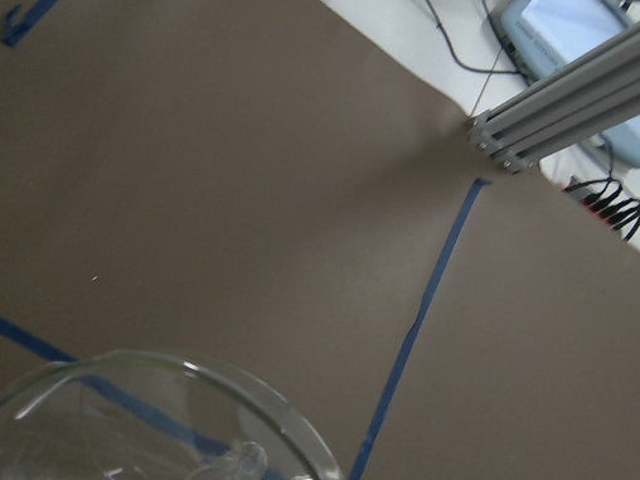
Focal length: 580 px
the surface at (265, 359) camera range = 45.6 centimeters.
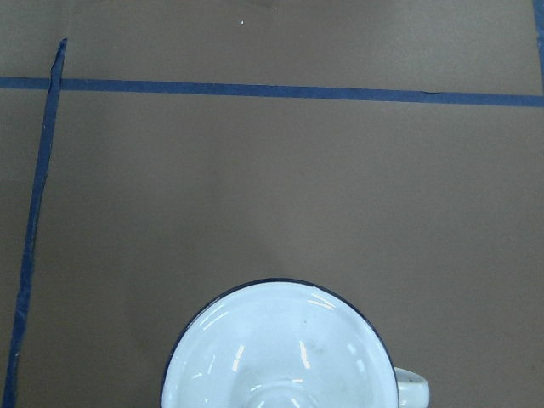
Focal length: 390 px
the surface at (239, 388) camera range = 22.4 centimeters.
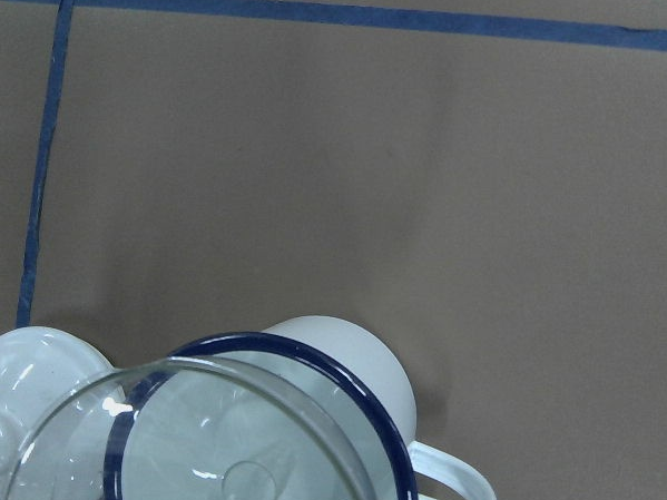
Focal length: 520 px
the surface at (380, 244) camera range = 26.6 centimeters.
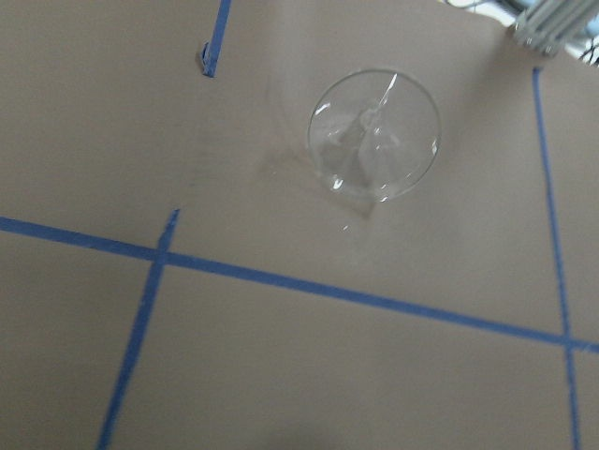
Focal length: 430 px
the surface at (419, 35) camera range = 56.4 centimeters.
